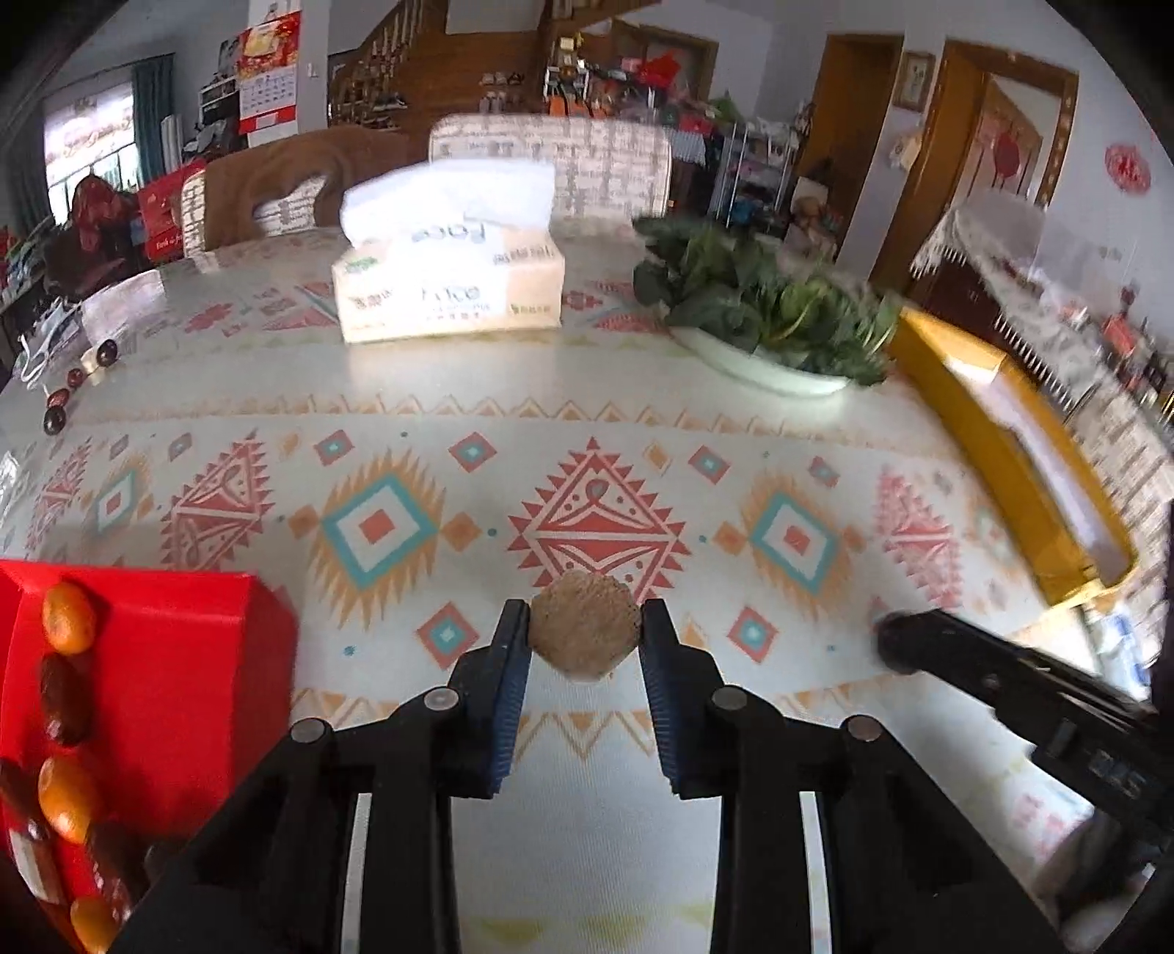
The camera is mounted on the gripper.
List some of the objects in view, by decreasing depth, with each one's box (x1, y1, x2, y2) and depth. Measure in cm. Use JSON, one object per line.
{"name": "patterned chair", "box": [429, 114, 672, 220], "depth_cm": 60.7}
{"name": "white plate", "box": [668, 327, 850, 396], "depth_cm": 25.5}
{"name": "green leafy vegetable", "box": [633, 217, 900, 385], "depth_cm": 25.2}
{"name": "tissue pack", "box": [333, 221, 565, 343], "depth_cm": 22.8}

